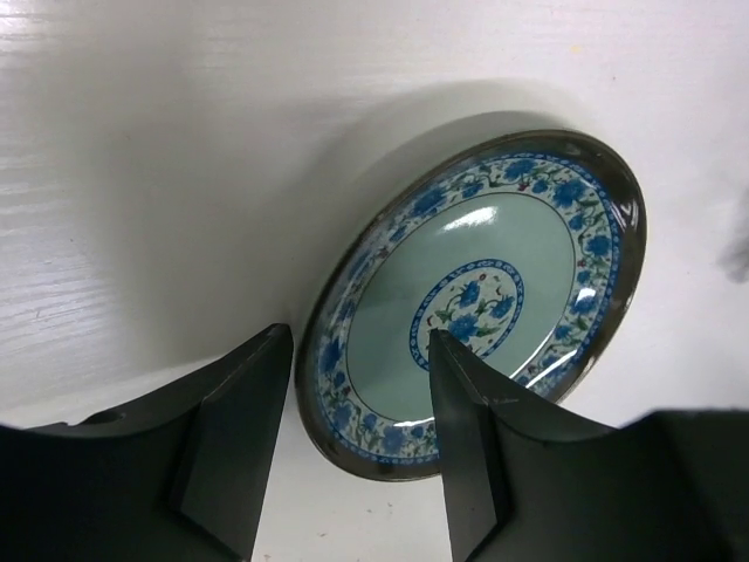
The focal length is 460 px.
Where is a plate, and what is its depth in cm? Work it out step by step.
Position in the image: (510, 251)
Edge pixels: (299, 402), (640, 197)
Span in the image = √((640 - 299)² + (402 - 197)²) = 398 px
Real span ≈ 14.6 cm
Depth = focal length · real span / span in the image = 460 · 14.6 / 398 = 16.9 cm
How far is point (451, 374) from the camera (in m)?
0.104
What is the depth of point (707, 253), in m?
0.248
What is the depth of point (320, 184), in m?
0.130
